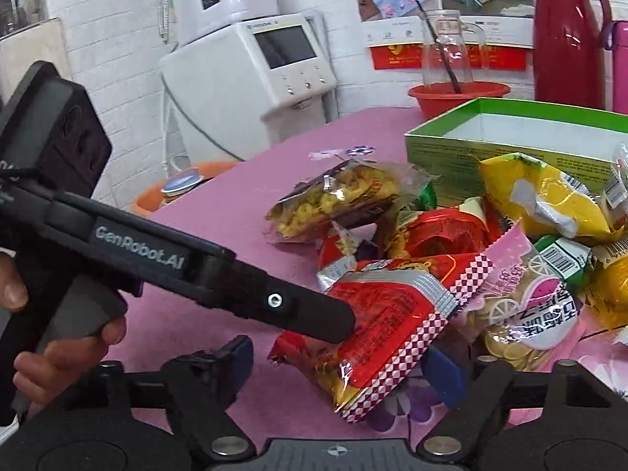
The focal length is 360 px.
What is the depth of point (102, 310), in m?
0.14
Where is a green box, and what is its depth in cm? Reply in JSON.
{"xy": [578, 141], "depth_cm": 37.3}
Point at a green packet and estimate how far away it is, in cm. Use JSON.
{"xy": [567, 257], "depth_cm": 18.6}
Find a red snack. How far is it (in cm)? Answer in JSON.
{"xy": [403, 309], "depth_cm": 14.9}
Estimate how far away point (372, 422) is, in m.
0.17
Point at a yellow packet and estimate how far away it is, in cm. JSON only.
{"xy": [527, 189], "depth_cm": 20.7}
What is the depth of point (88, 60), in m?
0.75
